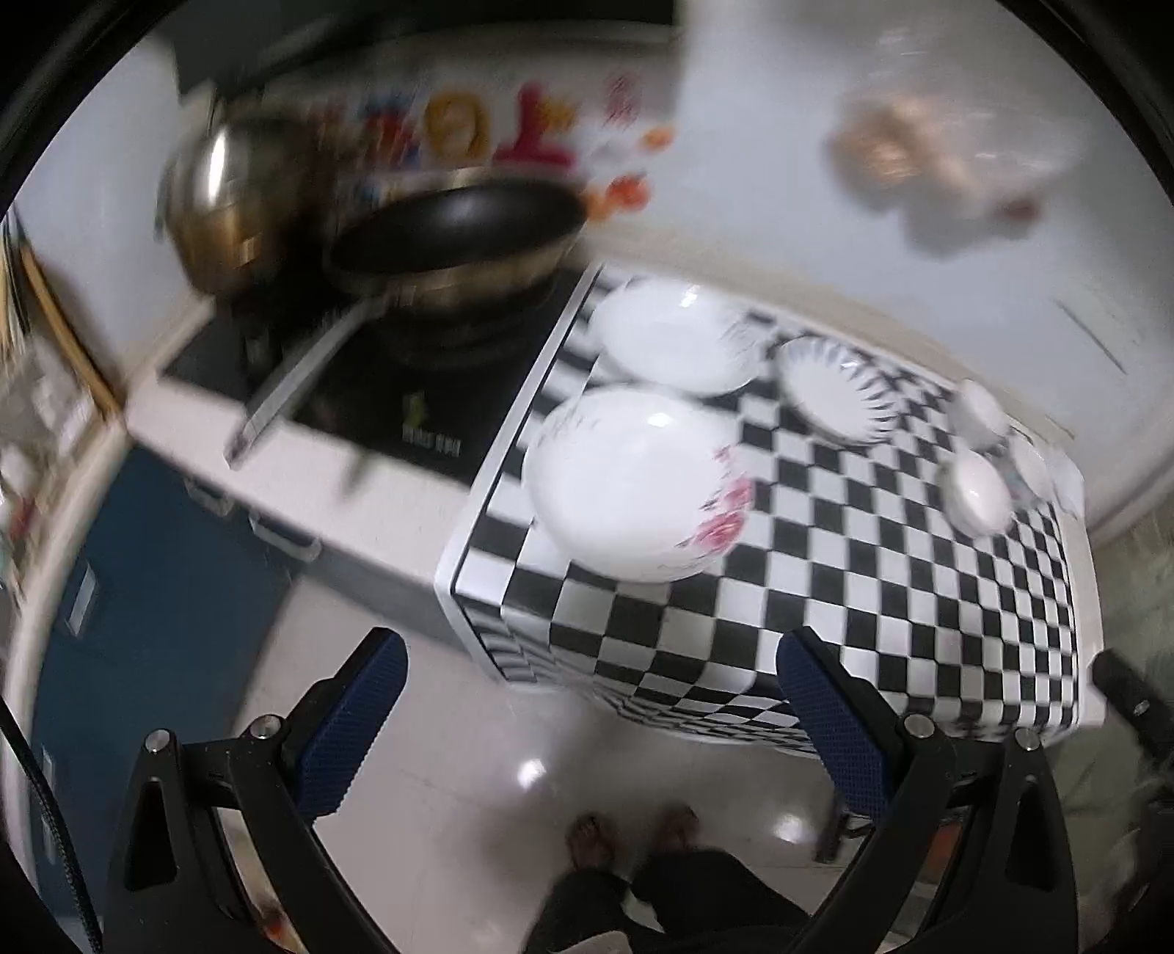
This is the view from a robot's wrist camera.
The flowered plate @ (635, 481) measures twenty-one centimetres across.
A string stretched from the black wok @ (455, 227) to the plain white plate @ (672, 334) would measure thirty-two centimetres.
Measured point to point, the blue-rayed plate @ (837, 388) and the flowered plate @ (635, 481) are thirty-three centimetres apart.
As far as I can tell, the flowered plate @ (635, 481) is forty-two centimetres from the camera.
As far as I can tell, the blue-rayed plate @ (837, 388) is fifty-two centimetres from the camera.
